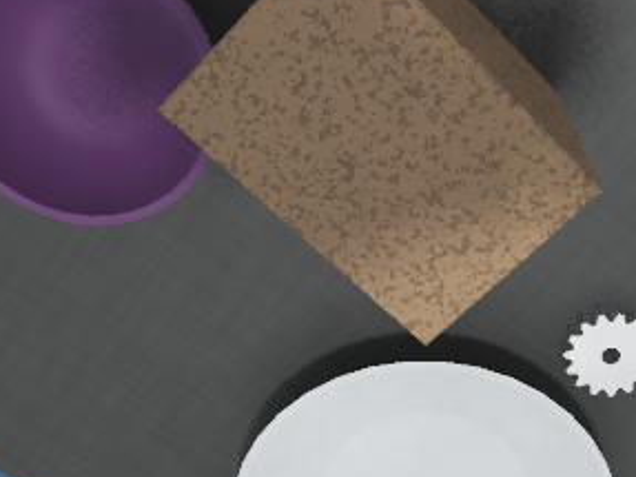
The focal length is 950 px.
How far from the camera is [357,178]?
0.728ft

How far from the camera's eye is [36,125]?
0.320 meters

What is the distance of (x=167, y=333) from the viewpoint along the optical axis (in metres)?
0.353

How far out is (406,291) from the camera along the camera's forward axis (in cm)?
23.2

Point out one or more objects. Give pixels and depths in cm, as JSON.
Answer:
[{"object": "box", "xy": [388, 123], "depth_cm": 21.6}, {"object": "bowl", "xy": [67, 78], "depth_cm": 31.7}, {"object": "gear", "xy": [601, 338], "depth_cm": 32.3}]

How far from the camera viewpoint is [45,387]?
368 millimetres
